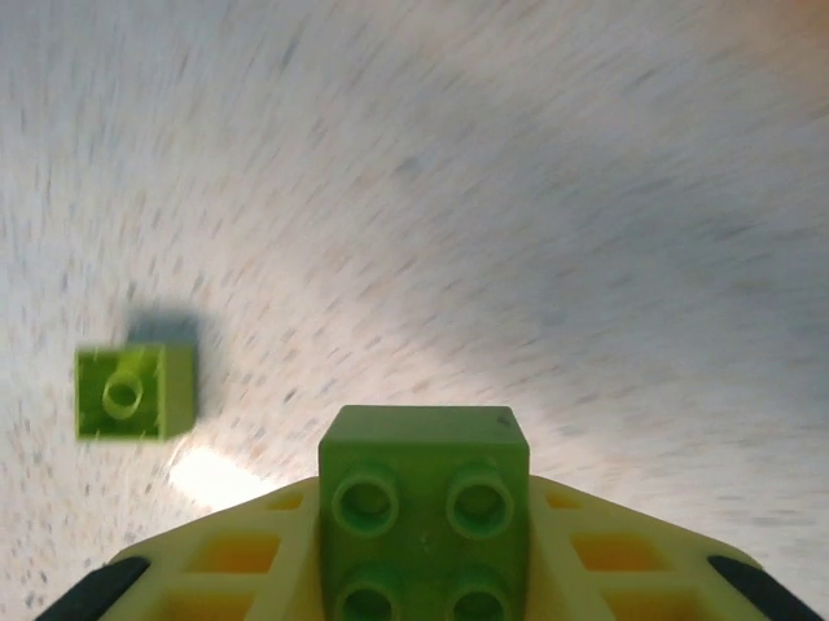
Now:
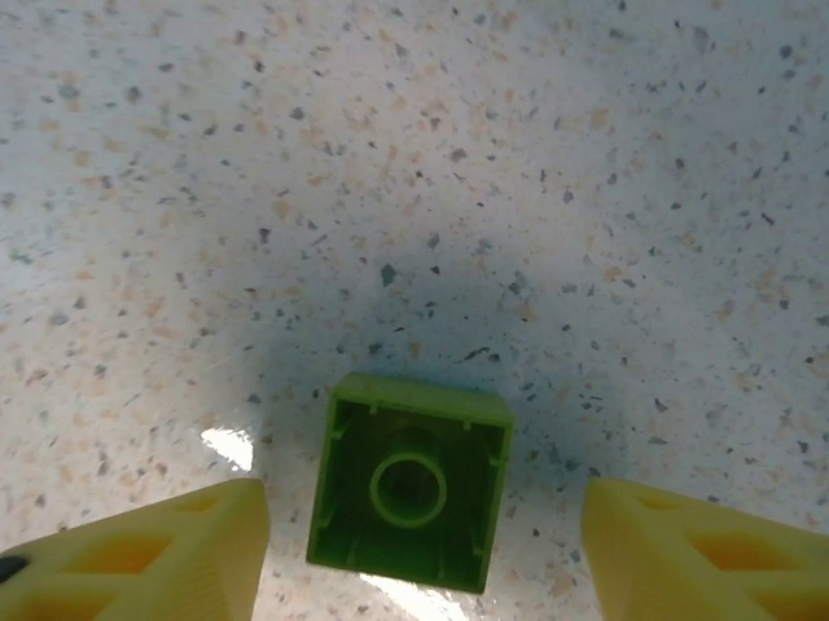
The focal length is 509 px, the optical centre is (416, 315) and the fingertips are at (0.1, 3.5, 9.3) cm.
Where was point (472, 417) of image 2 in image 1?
[142, 353]
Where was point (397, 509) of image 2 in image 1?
[120, 409]
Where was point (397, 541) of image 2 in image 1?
[123, 428]
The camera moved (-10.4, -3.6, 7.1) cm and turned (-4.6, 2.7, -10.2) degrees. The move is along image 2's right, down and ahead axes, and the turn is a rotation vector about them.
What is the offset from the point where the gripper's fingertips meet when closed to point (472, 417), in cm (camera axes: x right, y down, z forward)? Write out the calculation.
In image 1: (142, 353)
Lens distortion: small
With the camera's turn undone = (142, 353) rotated by (4.6, -2.7, 10.2) degrees = (111, 260)
Disparity in x = 111 − 472 = -361 px
Pixels from centre = 111 − 416 = -305 px
Depth = (focal length × move right − pixels from centre × move ahead) / disparity = (509 × (-10.4) − (-305) × 7.1) / (-361) = (-5293.6 − (-2165.5)) / (-361) = -3128.1 / (-361) = 8.7 cm
Right of the camera = (x − centre x) × depth / focal length = (472 − 416) × 8.7 / 509 = 1.0 cm
Down from the camera = (y − centre y) × depth / focal length = (417 − 315) × 8.7 / 509 = 1.7 cm
From the fingertips = (right, down, depth) − fingertips = (1.0, 1.7, 8.7) − (0.1, 3.5, 9.3) = (0.9, -1.8, -0.6) cm
Between the fingers? no
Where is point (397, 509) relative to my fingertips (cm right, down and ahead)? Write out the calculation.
In image 1: (120, 409)
Lens distortion: small
With the camera's turn undone = (120, 409) rotated by (4.6, -2.7, 10.2) degrees = (81, 313)
Disparity in x = 81 − 397 = -316 px
Pixels from centre = 81 − 416 = -335 px
Depth = (focal length × move right − pixels from centre × move ahead) / disparity = (509 × (-10.4) − (-335) × 7.1) / (-316) = (-5293.6 − (-2378.5)) / (-316) = -2915.1 / (-316) = 9.2 cm
Right of the camera = (x − centre x) × depth / focal length = (397 − 416) × 9.2 / 509 = -0.3 cm
Down from the camera = (y − centre y) × depth / focal length = (509 − 315) × 9.2 / 509 = 3.5 cm
From the fingertips = (right, down, depth) − fingertips = (-0.3, 3.5, 9.2) − (0.1, 3.5, 9.3) = (-0.4, 0.0, -0.1) cm
Between the fingers? yes
